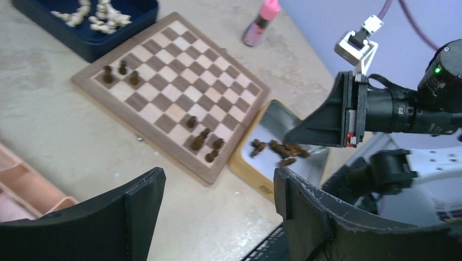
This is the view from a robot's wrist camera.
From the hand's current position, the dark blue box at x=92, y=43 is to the left.
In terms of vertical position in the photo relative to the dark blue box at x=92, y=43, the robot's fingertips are further down.
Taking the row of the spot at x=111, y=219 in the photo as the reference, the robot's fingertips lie above it.
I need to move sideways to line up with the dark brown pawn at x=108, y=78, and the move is 20.2 cm left.
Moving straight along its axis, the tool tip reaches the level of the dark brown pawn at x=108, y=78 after 24.6 cm.
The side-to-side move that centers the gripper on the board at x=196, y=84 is 6.9 cm left.
